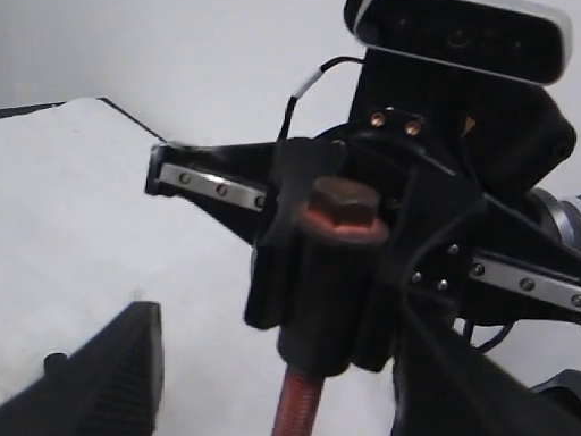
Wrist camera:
Of the rusty bolt near (x=345, y=214) and pixel (x=394, y=50), which one is farther from the camera? Answer in a sentence.
In this photo, of pixel (x=394, y=50) and the rusty bolt near (x=345, y=214), the more distant one is pixel (x=394, y=50).

Depth estimate for the black sleeve near (x=326, y=318), please. Give it in meters. Answer in a sentence.
From the viewpoint of this photo, the black sleeve near (x=326, y=318) is 0.124 metres away.

Which of pixel (x=111, y=319) and pixel (x=129, y=13) is at the front, depth-wise? Answer in a sentence.
In this photo, of pixel (x=111, y=319) and pixel (x=129, y=13), the one closer to the camera is pixel (x=111, y=319).

Pixel (x=372, y=228) is it farther from camera than pixel (x=127, y=120)?
no

